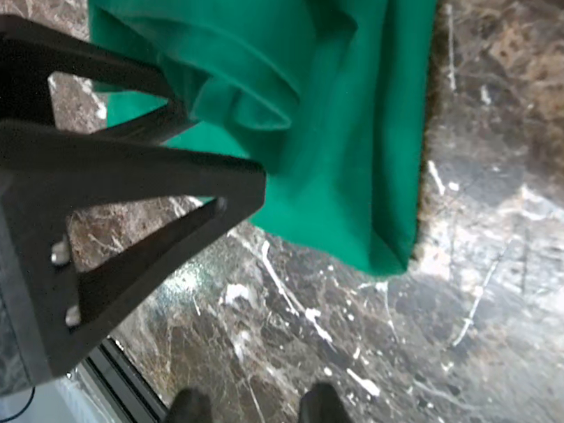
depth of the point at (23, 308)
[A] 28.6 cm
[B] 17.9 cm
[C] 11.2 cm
C
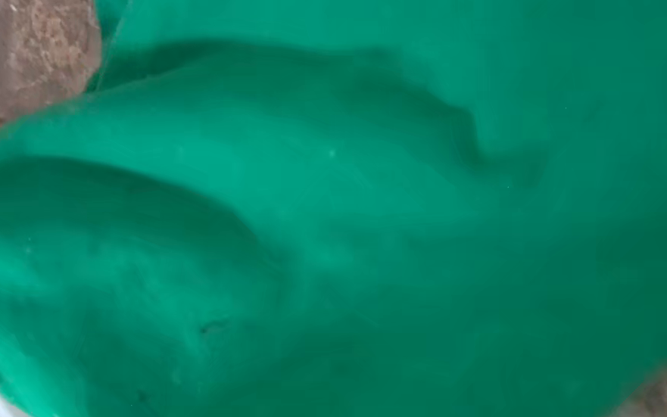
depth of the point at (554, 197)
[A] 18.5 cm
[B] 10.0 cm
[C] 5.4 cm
B
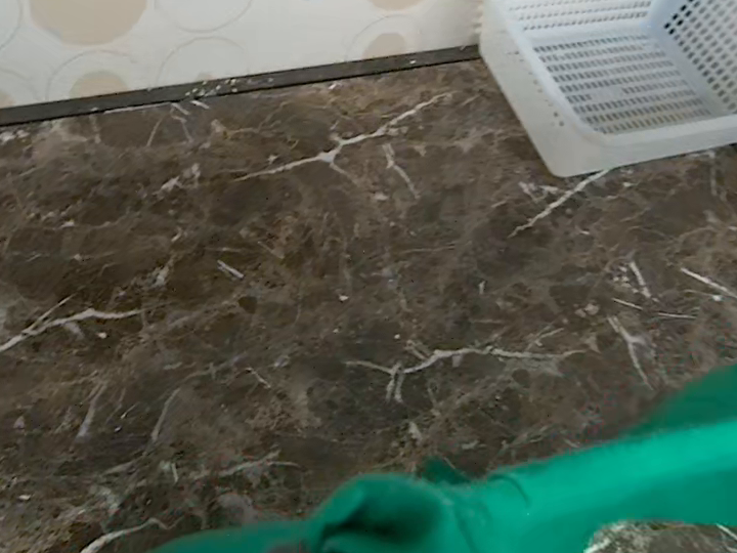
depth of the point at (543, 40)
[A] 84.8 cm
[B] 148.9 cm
A
